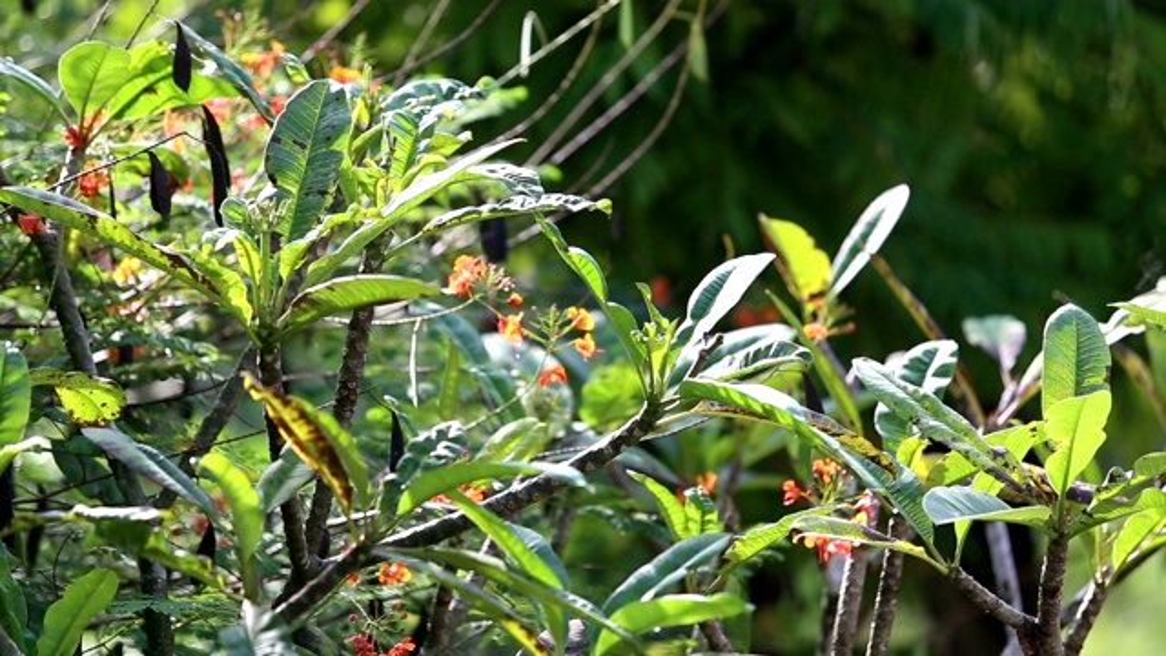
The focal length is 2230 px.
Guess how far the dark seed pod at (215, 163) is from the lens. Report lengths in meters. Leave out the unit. 1.940
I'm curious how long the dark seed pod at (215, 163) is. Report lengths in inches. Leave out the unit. 4.2
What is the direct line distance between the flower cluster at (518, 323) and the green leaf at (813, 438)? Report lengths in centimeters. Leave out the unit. 38.4
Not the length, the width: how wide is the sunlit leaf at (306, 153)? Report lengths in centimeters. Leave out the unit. 5.9
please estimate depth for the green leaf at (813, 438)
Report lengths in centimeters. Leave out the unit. 165.4
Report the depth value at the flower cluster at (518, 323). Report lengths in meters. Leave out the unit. 1.951
